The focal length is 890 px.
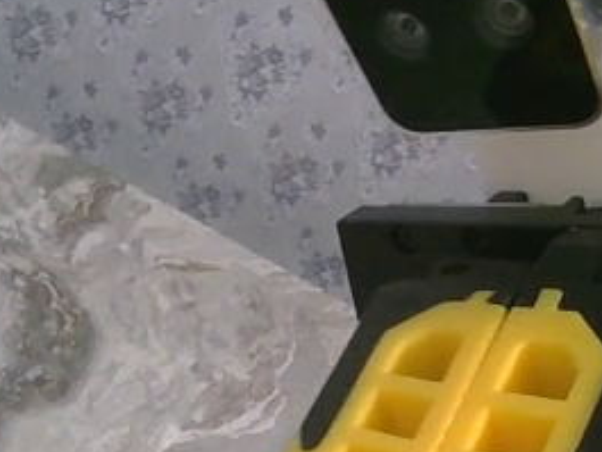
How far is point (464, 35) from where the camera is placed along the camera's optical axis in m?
0.140

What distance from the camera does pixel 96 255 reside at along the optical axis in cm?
59.4

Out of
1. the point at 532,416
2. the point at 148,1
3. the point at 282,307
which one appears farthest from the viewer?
the point at 148,1

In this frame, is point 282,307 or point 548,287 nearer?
point 548,287

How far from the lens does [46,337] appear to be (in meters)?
0.517

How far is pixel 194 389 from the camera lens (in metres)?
0.533

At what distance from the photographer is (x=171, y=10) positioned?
68.4 centimetres

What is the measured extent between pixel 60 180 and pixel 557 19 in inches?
21.63

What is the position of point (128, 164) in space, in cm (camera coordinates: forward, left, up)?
(75.0, 14.1, 4.9)

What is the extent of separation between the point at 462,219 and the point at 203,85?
21.92 inches

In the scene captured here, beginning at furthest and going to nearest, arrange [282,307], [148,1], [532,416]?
[148,1]
[282,307]
[532,416]

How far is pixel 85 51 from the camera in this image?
0.716 metres

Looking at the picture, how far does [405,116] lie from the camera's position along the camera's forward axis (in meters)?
0.158

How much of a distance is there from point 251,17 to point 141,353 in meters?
0.269

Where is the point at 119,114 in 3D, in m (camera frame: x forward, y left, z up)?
(0.733, 0.144, 0.087)

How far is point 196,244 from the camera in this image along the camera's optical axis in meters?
0.651

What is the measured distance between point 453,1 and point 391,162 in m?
0.555

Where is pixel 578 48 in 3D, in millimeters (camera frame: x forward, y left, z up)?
(133, -41, 26)

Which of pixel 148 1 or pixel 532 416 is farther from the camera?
pixel 148 1

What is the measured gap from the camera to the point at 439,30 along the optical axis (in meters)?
0.141

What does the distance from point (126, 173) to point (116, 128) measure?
0.039m

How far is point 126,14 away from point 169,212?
6.07 inches
